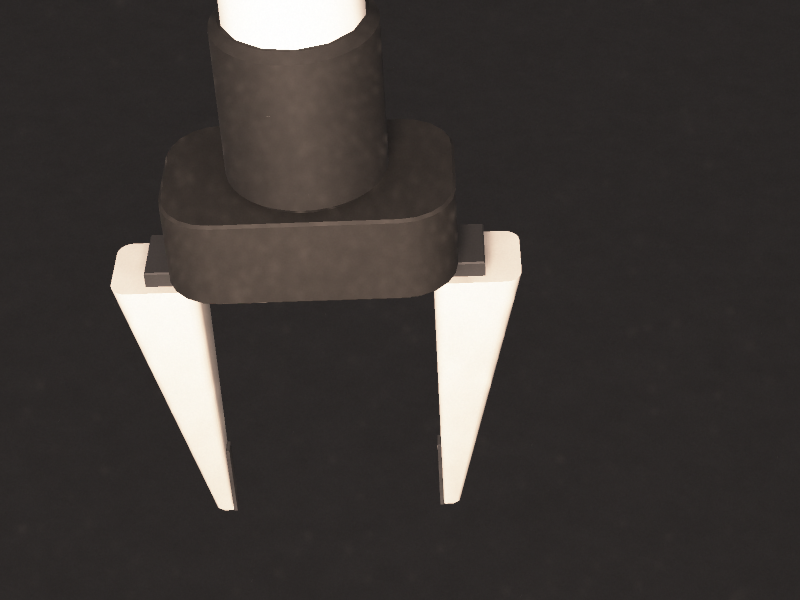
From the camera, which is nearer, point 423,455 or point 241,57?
point 241,57

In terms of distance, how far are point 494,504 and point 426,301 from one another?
0.555 metres

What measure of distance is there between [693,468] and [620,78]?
1372 mm

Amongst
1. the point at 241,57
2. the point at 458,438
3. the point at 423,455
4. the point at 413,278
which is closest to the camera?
the point at 241,57

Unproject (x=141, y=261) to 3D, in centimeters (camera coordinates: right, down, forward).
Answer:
(-8.9, -1.3, 64.1)

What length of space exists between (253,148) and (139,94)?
10.386 feet

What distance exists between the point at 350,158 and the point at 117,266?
0.342 feet

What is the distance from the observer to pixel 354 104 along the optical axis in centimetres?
57.3

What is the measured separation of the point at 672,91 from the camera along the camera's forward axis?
12.074 feet

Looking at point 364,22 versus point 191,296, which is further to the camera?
point 191,296

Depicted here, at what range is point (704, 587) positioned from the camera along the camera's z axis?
7.611 ft

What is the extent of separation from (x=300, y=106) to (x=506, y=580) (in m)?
1.824

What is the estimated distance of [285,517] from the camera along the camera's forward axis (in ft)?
8.055

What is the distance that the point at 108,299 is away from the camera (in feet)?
9.743

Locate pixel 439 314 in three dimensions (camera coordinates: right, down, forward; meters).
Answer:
(0.013, 0.005, 0.636)

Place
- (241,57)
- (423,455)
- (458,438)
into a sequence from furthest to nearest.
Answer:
(423,455)
(458,438)
(241,57)

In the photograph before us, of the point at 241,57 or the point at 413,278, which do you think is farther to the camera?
the point at 413,278

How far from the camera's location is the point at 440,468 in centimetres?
69.2

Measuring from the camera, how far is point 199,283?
60.5 cm

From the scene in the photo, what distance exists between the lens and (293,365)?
9.151 ft

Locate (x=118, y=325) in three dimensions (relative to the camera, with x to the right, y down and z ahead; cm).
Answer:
(-43.7, 4.0, 289.7)

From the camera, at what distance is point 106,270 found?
10.020 ft

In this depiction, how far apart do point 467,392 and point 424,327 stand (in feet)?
7.294
